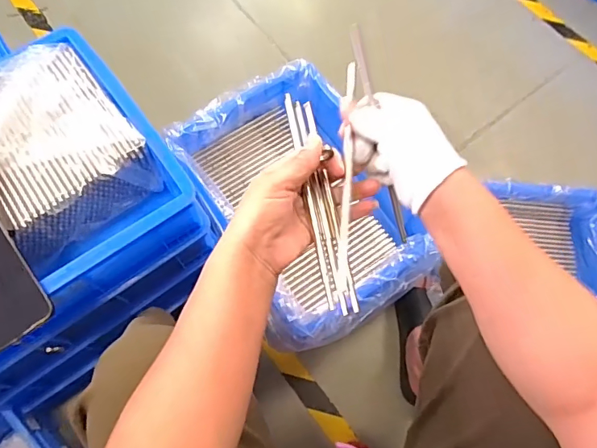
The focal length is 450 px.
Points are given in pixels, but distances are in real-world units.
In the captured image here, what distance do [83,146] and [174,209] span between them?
142mm

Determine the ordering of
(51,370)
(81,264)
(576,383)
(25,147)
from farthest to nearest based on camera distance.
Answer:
(51,370), (25,147), (81,264), (576,383)

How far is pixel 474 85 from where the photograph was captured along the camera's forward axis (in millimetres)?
1065

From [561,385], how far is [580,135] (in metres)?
0.900

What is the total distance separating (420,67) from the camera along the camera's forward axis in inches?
42.62

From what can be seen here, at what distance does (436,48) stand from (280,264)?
89.7 cm

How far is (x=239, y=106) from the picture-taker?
0.786m

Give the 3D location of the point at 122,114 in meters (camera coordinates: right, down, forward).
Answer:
(-0.213, -0.132, 0.538)

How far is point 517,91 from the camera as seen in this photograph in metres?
1.043

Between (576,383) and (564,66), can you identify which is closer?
(576,383)

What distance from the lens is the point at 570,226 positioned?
0.887m

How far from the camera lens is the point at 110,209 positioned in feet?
1.905

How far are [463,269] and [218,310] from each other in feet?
0.681

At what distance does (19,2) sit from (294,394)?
1116 mm

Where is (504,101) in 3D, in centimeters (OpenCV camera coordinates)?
(48.0, -28.6, 104.4)

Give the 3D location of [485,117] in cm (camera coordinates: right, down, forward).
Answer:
(43.6, -25.0, 104.7)

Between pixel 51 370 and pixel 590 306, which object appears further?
pixel 51 370

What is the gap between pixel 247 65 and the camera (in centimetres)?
105.7

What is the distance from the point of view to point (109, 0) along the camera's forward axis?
1.070m

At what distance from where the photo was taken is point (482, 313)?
14.97 inches

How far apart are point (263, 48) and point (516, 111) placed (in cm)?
61.1

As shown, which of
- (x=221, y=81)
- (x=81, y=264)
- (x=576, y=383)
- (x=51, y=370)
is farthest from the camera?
(x=221, y=81)

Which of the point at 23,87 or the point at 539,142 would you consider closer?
the point at 23,87
